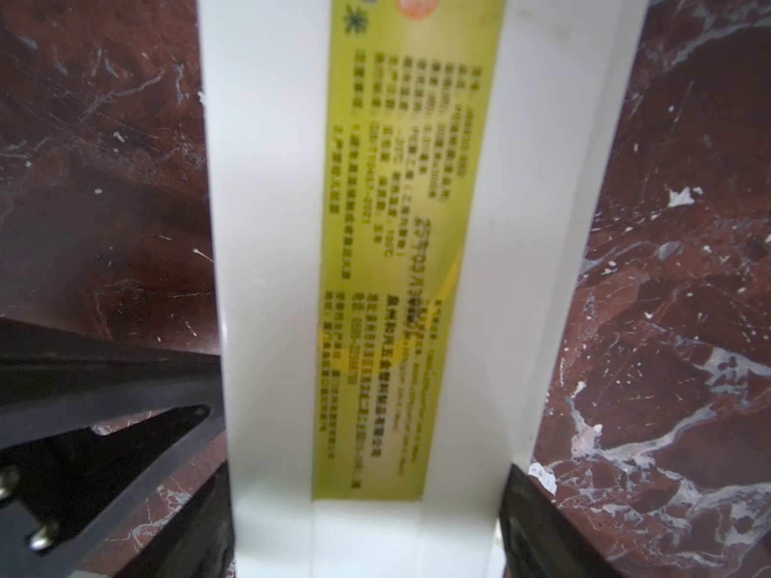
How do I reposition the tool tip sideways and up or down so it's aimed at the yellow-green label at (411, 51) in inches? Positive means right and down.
0.3, -3.9

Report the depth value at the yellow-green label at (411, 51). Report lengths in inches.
2.4

